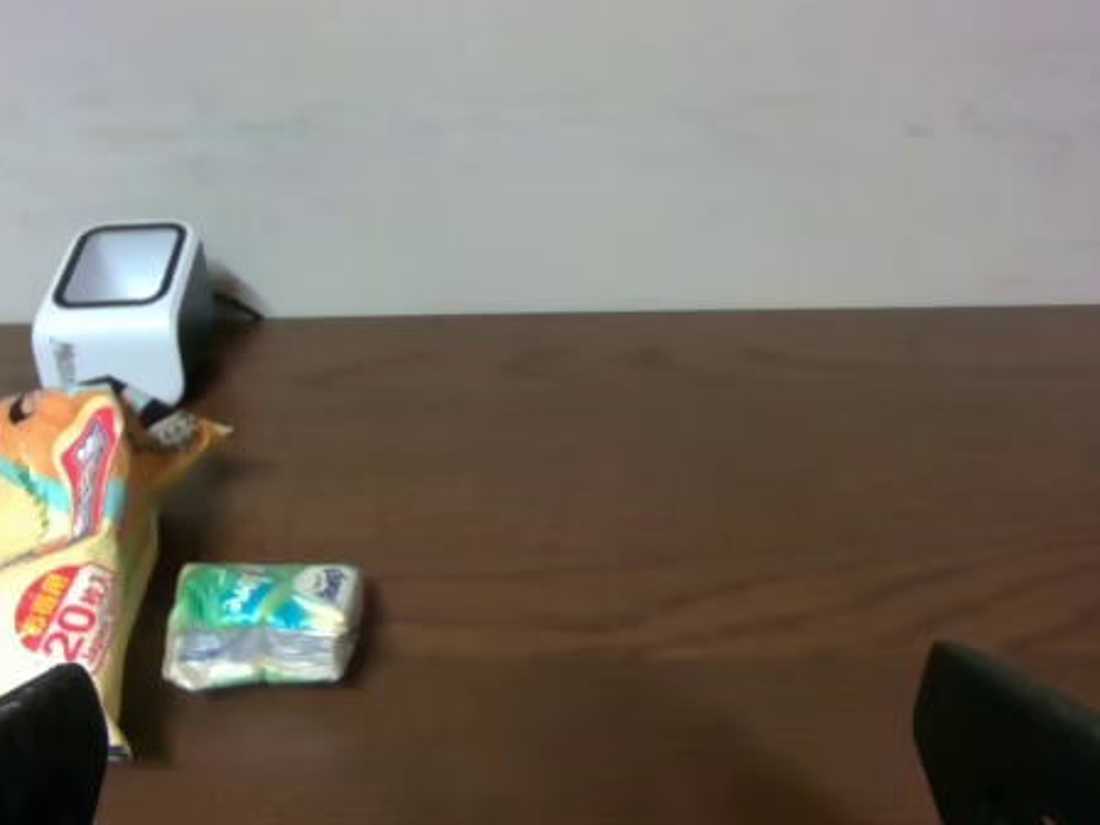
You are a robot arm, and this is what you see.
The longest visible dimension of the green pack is 7.0 cm.
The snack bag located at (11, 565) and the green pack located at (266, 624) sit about 9.3 cm from each other.
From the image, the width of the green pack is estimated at 4.5 cm.
